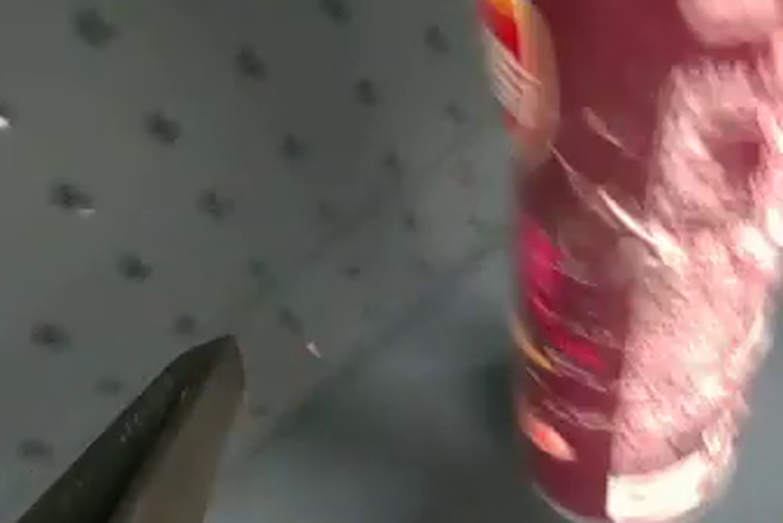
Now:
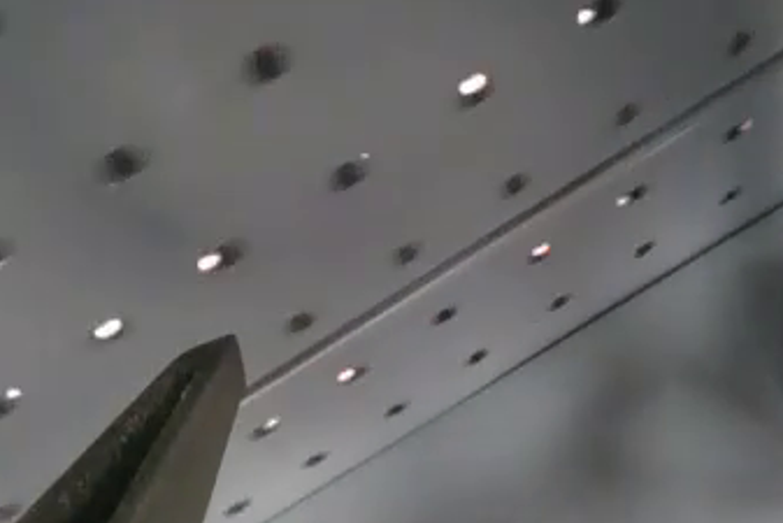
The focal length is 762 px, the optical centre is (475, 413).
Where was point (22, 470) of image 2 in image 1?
out of view
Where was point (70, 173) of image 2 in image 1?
out of view
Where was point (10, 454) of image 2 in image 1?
out of view
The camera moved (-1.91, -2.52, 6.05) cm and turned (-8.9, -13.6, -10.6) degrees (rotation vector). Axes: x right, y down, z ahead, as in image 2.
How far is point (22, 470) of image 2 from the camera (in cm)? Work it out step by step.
Match in image 1: out of view, so can't triangulate
Depth by eye ≈ 14.7 cm
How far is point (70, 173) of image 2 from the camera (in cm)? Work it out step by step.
Match in image 1: out of view, so can't triangulate
Depth by eye ≈ 10.3 cm
